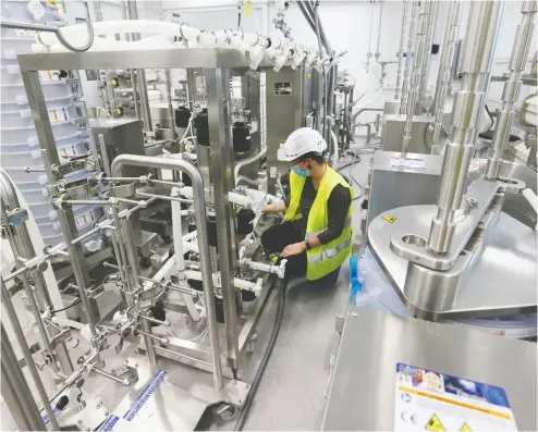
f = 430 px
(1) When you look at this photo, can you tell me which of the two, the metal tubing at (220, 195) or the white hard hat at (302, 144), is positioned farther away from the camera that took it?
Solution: The white hard hat lies farther out.
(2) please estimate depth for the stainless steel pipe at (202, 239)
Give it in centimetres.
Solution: The camera is 172.2 centimetres from the stainless steel pipe at (202, 239).
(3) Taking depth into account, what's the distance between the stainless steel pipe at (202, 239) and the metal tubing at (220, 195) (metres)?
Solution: About 0.219 metres apart.
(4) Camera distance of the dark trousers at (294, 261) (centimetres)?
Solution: That's 289.6 centimetres.
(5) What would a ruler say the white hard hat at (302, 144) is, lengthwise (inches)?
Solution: around 11.1 inches
